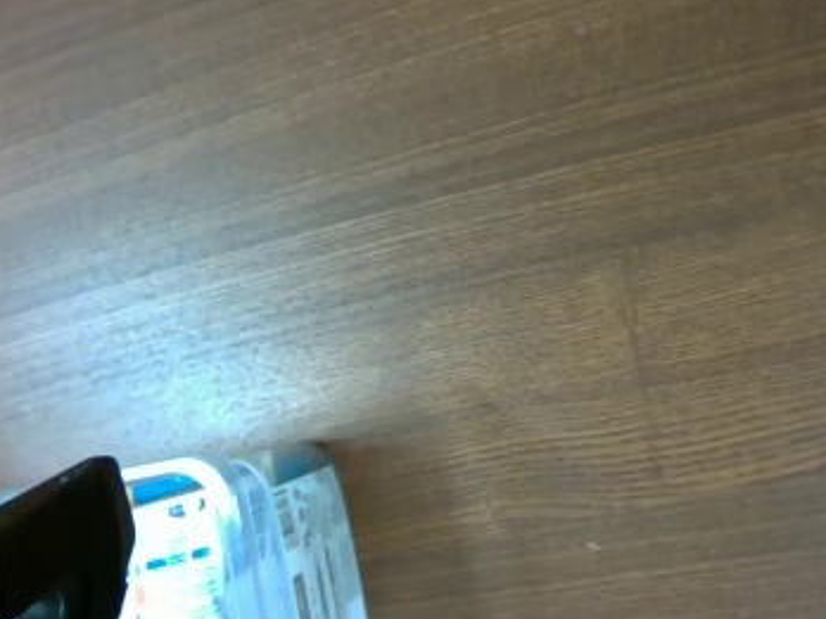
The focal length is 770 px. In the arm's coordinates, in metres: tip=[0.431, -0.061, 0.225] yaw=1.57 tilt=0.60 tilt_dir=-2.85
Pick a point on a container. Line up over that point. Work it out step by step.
Container: pixel (243, 560)
Going straight down, the gripper lands at: (630, 381)
Gap right in the picture ≈ -0.132 m
Gap up in the picture ≈ -0.061 m
Picture right, in the arm's axes = (cos(yaw), sin(yaw)) = (cos(1.57), sin(1.57)) = (0.001, 1.000)
Picture up, in the arm's axes = (-sin(yaw), cos(yaw)) = (-1.000, 0.001)
Move = gap right × picture right + gap up × picture up = -0.132 × (0.001, 1.000) + (-0.061) × (-1.000, 0.001) = (0.061, -0.132) m
Target = tip + move = (0.431, -0.061) + (0.061, -0.132) = (0.492, -0.193) m
Distance to move = √(0.061² + (-0.132)²) = 0.145 m
Lined up before the move (within 0.02 m)? 0.145 ≥ 0.02, so no
